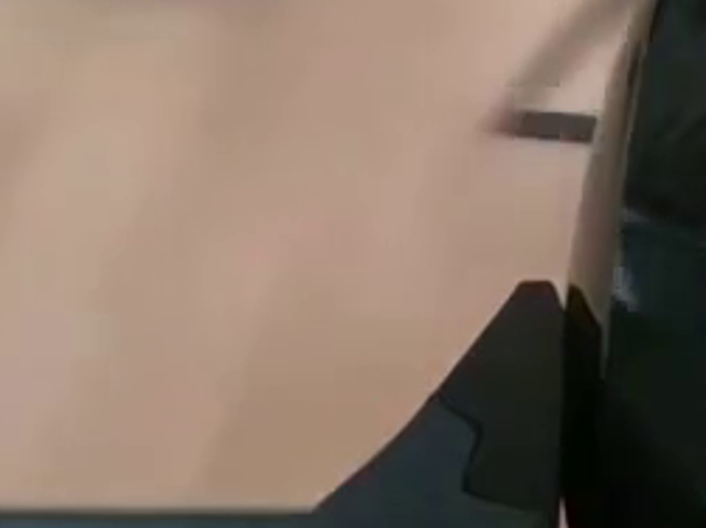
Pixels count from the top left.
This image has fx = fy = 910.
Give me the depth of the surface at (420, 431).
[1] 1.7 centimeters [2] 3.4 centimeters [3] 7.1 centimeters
3
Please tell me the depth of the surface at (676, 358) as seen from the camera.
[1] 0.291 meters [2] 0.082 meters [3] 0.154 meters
2
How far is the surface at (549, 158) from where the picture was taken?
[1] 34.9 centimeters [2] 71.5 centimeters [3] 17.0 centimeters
1
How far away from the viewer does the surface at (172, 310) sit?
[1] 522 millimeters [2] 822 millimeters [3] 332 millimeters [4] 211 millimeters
3
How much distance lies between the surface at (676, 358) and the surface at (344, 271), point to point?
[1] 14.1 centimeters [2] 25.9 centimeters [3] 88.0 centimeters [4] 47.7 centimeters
2
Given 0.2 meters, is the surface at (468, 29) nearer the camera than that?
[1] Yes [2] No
2
